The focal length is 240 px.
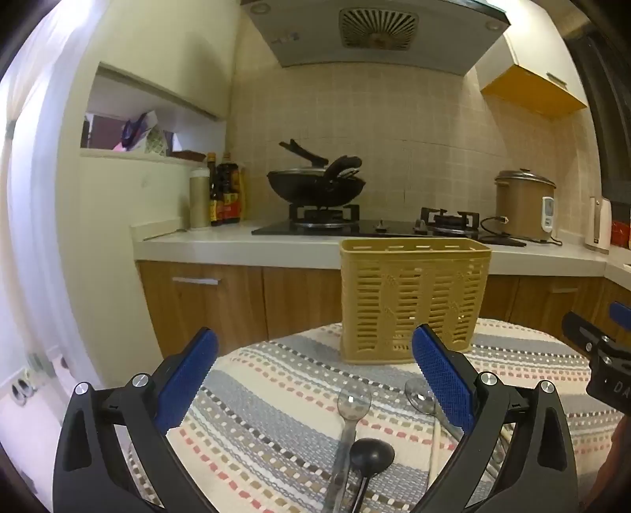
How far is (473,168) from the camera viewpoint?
2.829 feet

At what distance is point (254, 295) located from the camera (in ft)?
1.61

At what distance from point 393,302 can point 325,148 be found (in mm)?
860

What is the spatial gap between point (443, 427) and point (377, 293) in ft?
0.51

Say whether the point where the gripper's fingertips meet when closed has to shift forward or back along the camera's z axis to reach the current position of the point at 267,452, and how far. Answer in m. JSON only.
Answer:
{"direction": "forward", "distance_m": 0.021}

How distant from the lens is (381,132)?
0.88 meters

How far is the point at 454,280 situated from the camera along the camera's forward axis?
0.22 m

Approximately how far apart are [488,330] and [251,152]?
103.8 cm

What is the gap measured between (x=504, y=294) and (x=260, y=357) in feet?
1.72

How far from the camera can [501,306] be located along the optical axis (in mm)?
439

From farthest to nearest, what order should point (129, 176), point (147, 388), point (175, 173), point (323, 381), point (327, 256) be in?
1. point (175, 173)
2. point (129, 176)
3. point (327, 256)
4. point (323, 381)
5. point (147, 388)

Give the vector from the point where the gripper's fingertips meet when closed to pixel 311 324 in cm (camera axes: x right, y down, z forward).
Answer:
(-0.8, 9.7, 36.3)

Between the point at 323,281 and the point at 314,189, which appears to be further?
the point at 314,189

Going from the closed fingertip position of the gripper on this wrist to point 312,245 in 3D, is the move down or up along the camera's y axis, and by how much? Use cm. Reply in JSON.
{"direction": "up", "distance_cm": 6.3}

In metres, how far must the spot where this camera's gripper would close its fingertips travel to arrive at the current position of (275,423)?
0.13

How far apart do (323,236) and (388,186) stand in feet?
1.99

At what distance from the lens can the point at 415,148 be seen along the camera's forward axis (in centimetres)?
88.0

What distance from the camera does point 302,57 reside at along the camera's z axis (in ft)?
2.63

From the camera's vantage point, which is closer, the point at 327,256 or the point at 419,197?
the point at 327,256

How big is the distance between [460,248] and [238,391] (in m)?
0.31

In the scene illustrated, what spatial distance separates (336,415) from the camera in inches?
7.72

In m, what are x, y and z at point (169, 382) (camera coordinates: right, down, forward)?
(-0.049, 0.040, 0.063)

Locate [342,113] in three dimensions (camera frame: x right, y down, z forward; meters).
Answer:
(0.112, -0.614, 0.875)

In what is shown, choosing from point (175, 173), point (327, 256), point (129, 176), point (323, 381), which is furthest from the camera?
point (175, 173)

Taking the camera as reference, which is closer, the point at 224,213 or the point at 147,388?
the point at 147,388

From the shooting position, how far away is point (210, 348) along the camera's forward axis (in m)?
0.10

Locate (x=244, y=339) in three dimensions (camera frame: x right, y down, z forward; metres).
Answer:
(-0.165, 0.180, 0.527)
